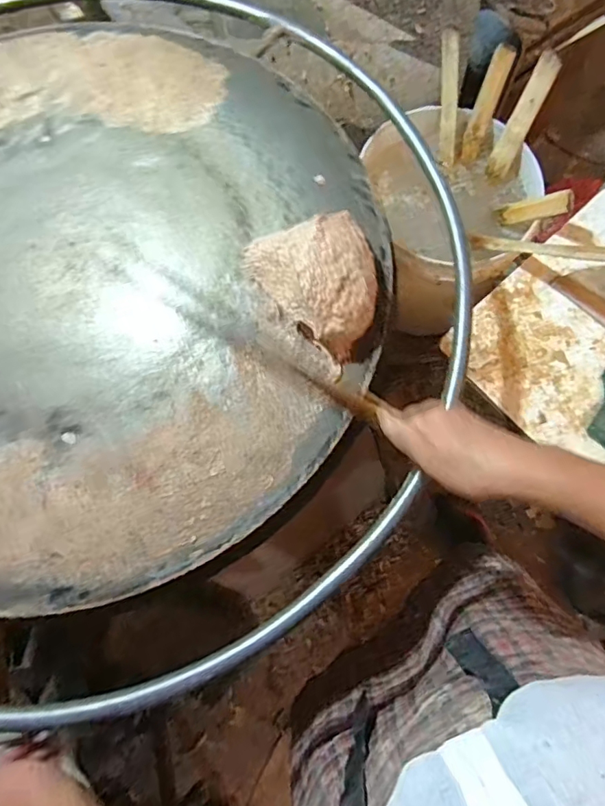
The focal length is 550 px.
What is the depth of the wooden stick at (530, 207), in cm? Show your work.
Endpoints: (498, 219), (574, 199)
Physical span ≈ 11.4 cm
Span in pixels = √((574 − 498)² + (219 − 199)²) = 79 px
Distance = focal length × physical span / span in pixels = 550 × 11.4 / 79 = 79.4 cm
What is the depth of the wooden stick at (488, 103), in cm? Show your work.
Endpoints: (508, 44), (465, 165)
Physical span ≈ 19.9 cm
Span in pixels = √((508 − 465)² + (165 − 44)²) = 128 px
Distance = focal length × physical span / span in pixels = 550 × 19.9 / 128 = 85.5 cm
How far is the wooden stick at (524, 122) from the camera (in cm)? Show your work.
Endpoints: (552, 49), (494, 180)
Physical span ≈ 21.8 cm
Span in pixels = √((552 − 494)² + (180 − 49)²) = 143 px
Distance = focal length × physical span / span in pixels = 550 × 21.8 / 143 = 83.8 cm
